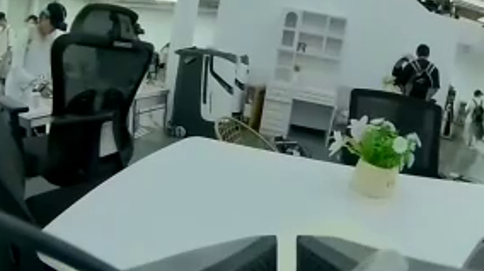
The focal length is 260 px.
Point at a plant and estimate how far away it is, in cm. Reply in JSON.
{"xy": [375, 140], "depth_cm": 59.1}
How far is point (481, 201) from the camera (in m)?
0.627
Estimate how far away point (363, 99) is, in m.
1.251
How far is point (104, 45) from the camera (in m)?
0.880
